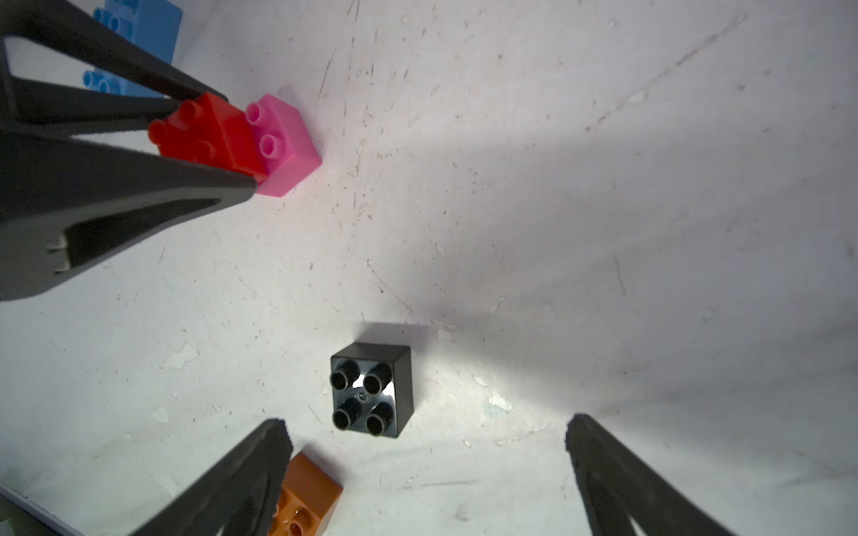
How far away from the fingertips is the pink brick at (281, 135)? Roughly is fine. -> roughly 13 cm
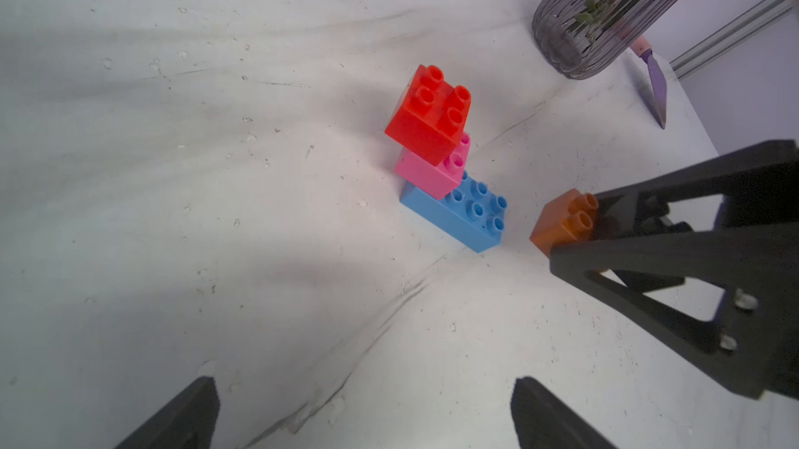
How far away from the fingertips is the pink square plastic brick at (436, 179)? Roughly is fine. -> roughly 10 cm
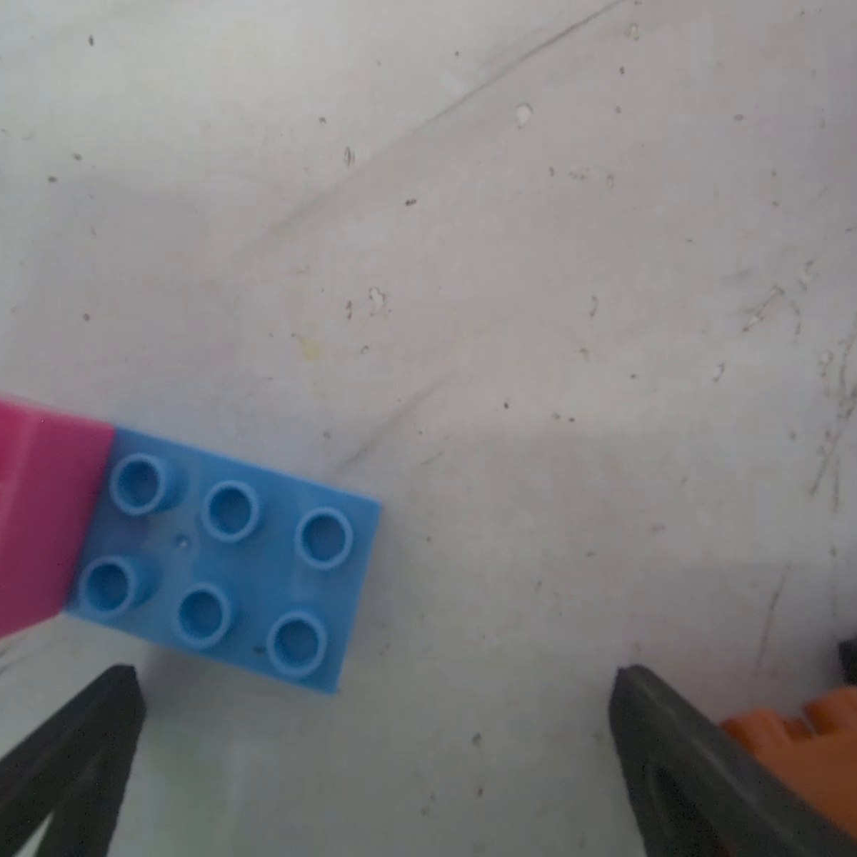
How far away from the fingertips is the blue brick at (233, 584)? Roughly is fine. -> roughly 4 cm
